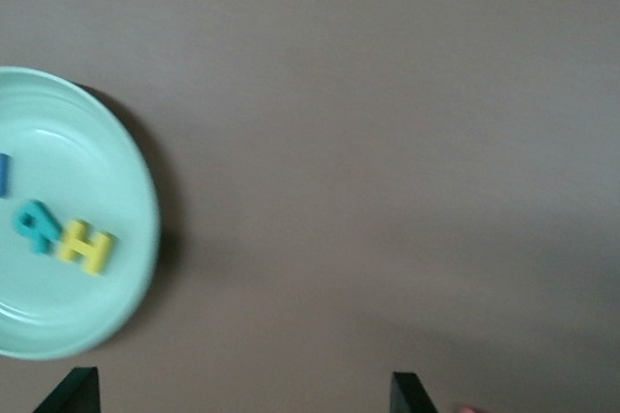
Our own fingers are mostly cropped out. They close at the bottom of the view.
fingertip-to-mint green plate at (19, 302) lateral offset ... 18.1 cm to the left
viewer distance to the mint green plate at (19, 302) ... 36.4 cm
